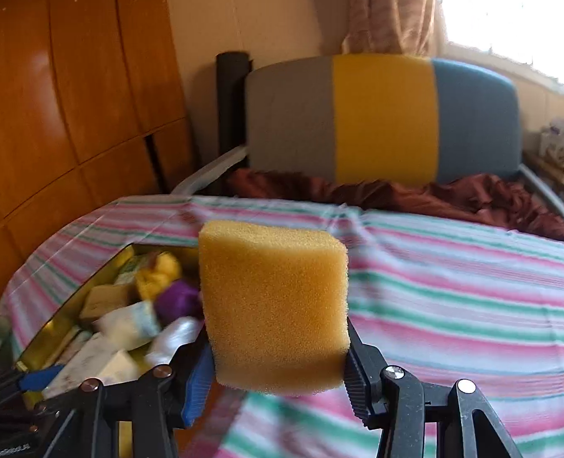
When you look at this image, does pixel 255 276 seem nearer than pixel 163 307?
Yes

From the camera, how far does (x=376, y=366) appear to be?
0.076 meters

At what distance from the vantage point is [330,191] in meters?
0.517

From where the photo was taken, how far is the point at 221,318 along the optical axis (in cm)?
8.5

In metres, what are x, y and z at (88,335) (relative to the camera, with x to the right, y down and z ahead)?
(-0.242, 0.126, 0.232)

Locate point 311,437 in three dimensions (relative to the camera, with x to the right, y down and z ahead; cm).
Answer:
(2.3, 15.4, 14.4)

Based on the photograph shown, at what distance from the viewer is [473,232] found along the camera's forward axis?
0.345m

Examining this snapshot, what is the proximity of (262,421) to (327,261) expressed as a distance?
0.165 meters

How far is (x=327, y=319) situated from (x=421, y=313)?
0.685 ft

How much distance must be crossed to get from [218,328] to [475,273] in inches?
13.26

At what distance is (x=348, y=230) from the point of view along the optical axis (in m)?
0.376

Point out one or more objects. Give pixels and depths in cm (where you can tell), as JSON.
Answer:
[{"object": "striped cloth", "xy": [466, 288], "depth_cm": 25.2}, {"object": "yellow sponge", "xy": [274, 309], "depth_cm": 8.3}, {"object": "tray", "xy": [49, 330]}]

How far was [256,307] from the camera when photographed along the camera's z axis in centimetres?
8.3

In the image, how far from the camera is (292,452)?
134 mm

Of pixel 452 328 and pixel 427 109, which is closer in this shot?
pixel 452 328

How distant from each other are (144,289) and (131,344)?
7.8 cm

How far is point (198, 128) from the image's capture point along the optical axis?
136.2 cm

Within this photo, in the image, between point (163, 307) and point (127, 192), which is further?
point (127, 192)
